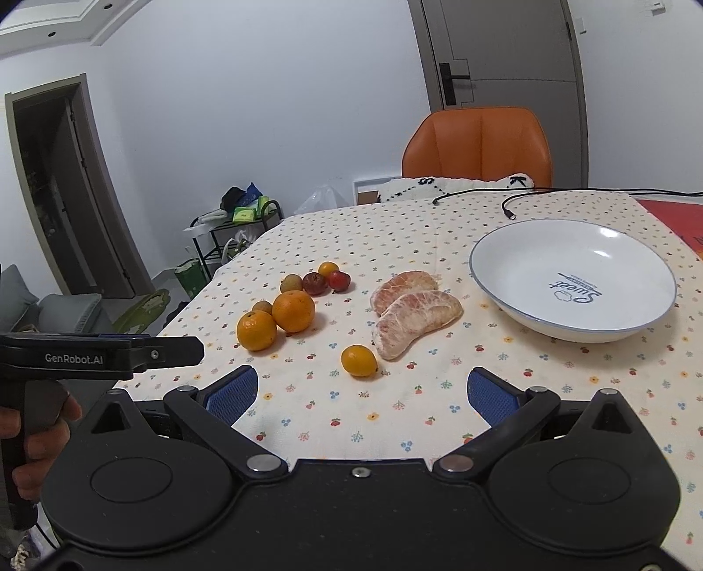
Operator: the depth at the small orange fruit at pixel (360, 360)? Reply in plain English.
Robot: The small orange fruit at pixel (360, 360) sits 242 millimeters from the camera.
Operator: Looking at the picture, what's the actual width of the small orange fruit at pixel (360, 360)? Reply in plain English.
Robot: From the image, the width of the small orange fruit at pixel (360, 360) is estimated at 26 millimeters.
